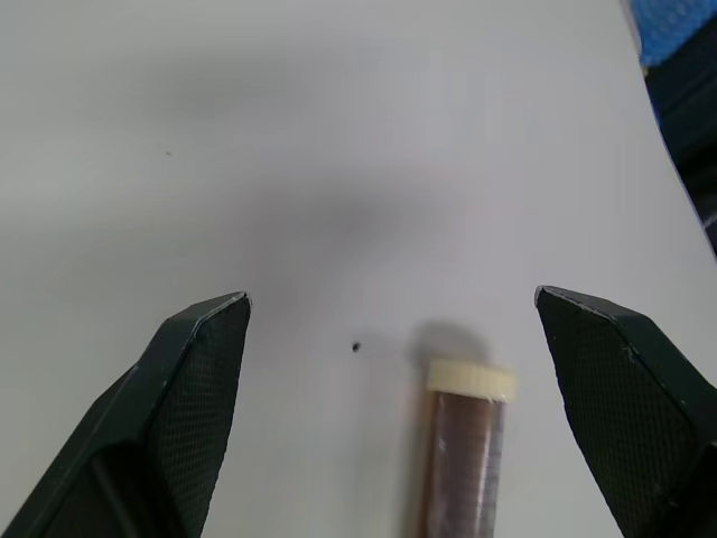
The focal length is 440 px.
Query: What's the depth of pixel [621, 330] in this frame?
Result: I'd say 7.2 centimeters.
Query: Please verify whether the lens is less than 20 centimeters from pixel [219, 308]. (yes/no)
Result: Yes.
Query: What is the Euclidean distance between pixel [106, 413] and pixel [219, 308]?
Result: ~2.7 centimeters
